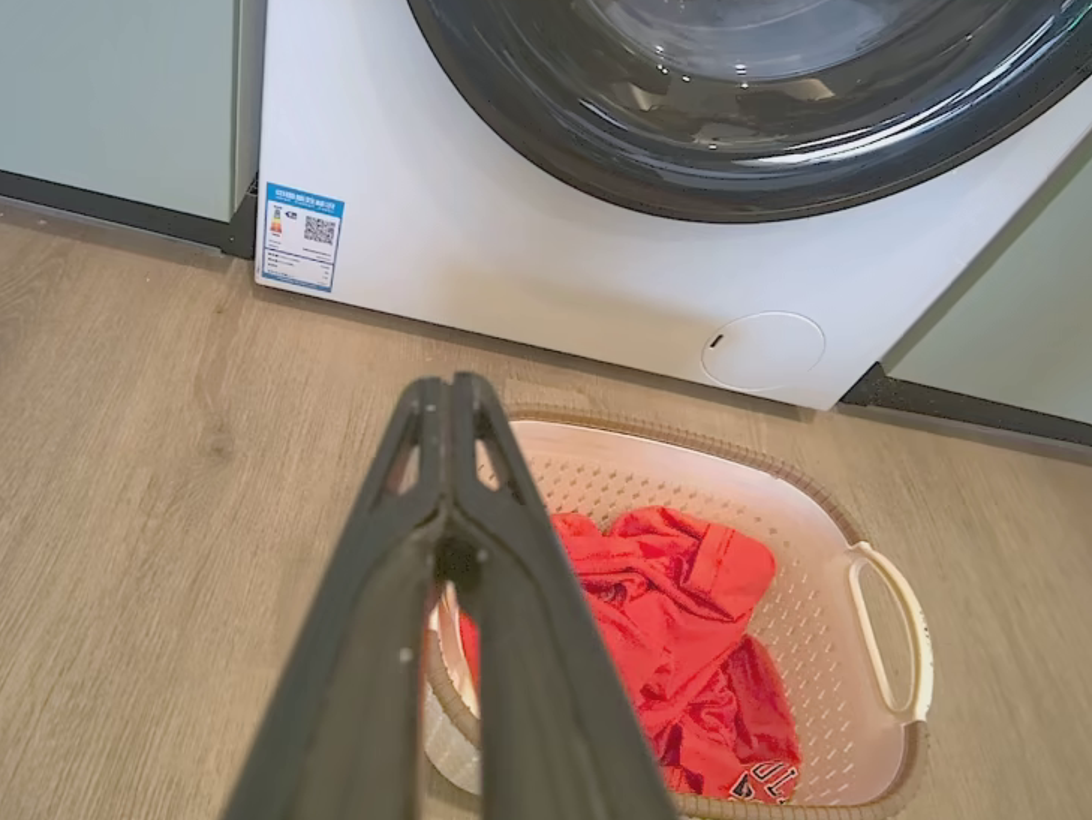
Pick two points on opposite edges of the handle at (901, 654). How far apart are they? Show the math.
True span ~ 10.6 cm
Edges: (870, 545), (921, 719)
Span in pixels = sqrt((921 - 870)**2 + (719 - 545)**2) = 181 px
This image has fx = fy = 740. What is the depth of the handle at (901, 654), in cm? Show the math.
Distance = focal length * true span / span in pixels = 740 * 10.6 / 181 = 43.3 cm
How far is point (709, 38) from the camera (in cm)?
51.5
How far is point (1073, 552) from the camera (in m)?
0.755
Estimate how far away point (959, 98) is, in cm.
48.2
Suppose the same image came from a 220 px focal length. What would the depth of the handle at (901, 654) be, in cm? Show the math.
Distance = focal length * true span / span in pixels = 220 * 10.6 / 181 = 12.9 cm
